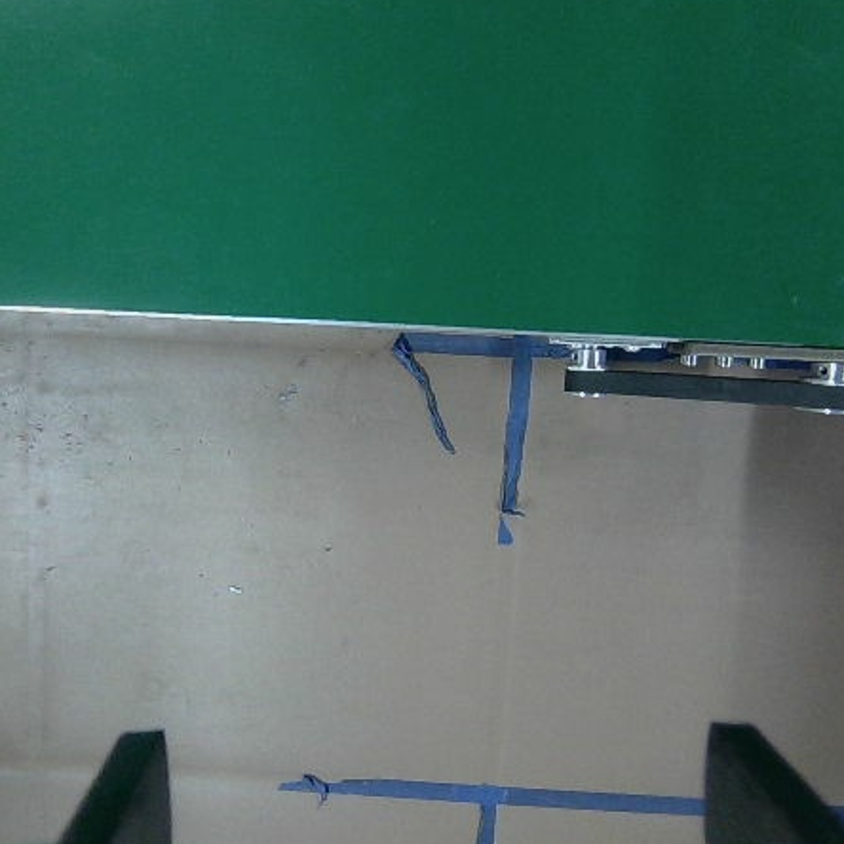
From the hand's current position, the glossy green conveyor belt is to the right.
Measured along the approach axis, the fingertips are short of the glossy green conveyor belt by 223 millimetres.
